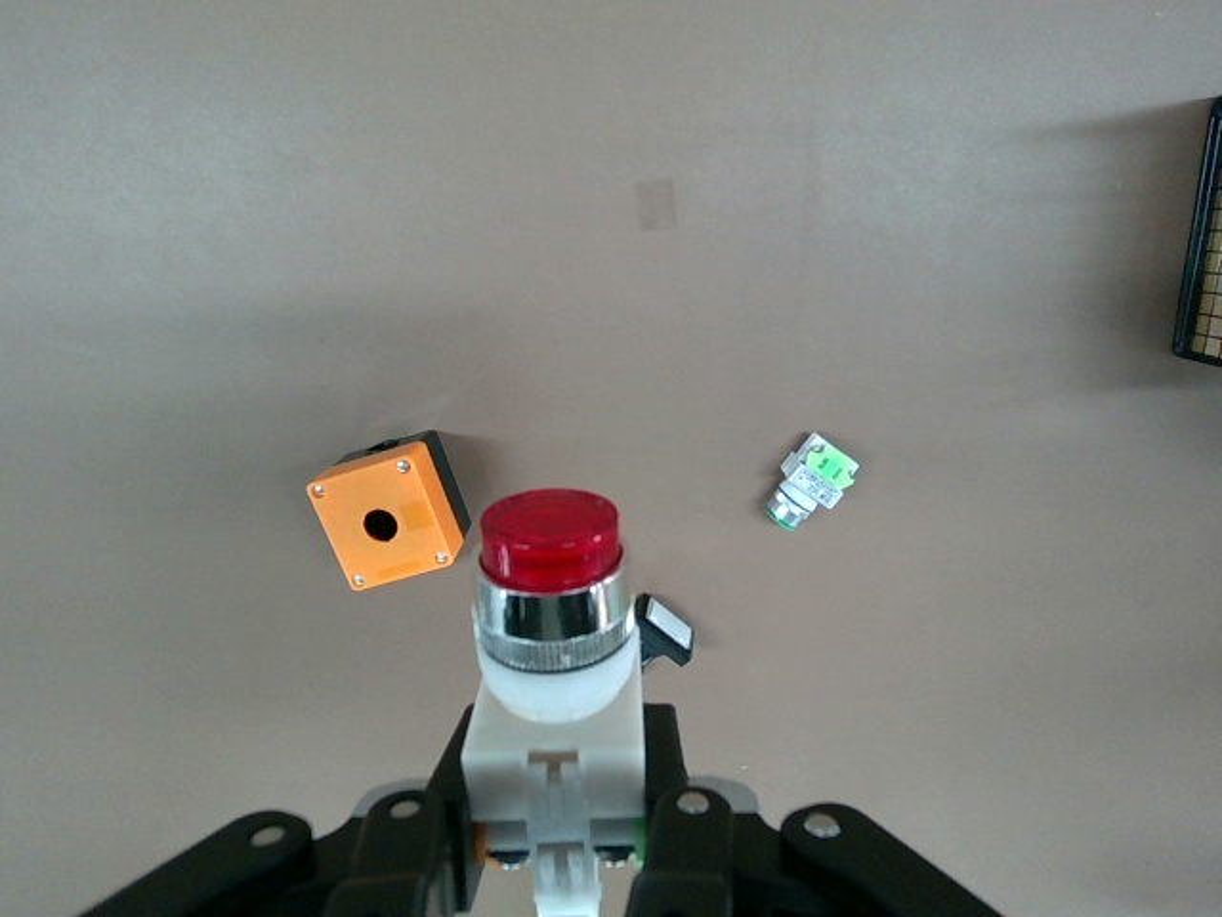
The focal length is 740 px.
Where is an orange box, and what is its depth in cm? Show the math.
Location: (388, 501)
Endpoints: (328, 537), (457, 488)
Span in pixels = sqrt((457 - 328)**2 + (537 - 488)**2) = 138 px
True span ~ 8.7 cm
Distance from the camera = focal length * true span / span in pixels = 740 * 8.7 / 138 = 46.7 cm
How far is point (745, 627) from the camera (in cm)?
55.6
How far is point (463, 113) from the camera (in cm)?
44.8
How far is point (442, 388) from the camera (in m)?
0.50
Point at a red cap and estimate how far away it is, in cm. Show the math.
Location: (548, 539)
Endpoints: (484, 541), (619, 541)
Span in pixels = 619 - 484 = 135 px
True span ~ 2.2 cm
Distance from the camera = focal length * true span / span in pixels = 740 * 2.2 / 135 = 12.1 cm
